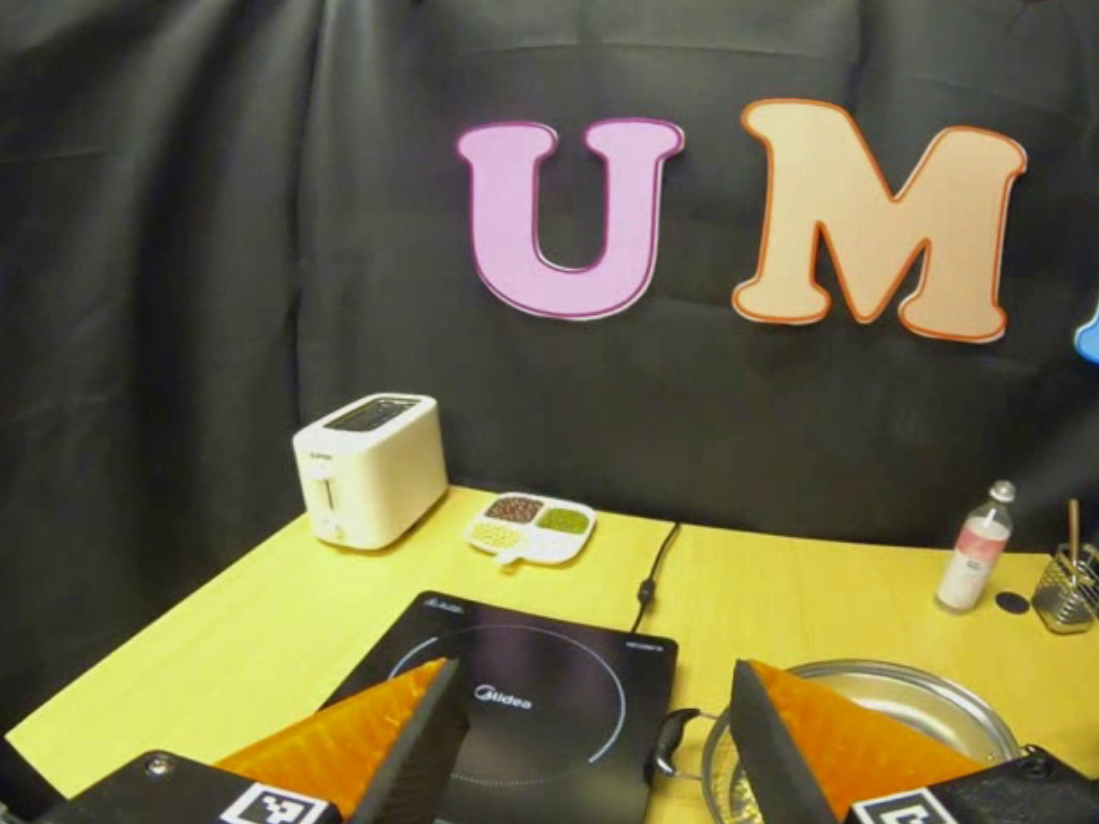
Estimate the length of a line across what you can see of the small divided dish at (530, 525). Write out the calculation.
True size: about 17.0 cm
Opposite edges: (465, 529), (593, 529)
Apparent size = 593 - 465 = 128 px
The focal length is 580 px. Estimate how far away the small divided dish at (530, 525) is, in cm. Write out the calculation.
Distance from the camera = focal length * true size / apparent size = 580 * 17.0 / 128 = 77.0 cm
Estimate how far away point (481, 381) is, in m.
0.812
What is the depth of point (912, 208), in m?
0.557
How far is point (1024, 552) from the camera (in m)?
0.689
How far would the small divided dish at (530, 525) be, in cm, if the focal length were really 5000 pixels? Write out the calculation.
Distance from the camera = focal length * true size / apparent size = 5000 * 17.0 / 128 = 664.1 cm
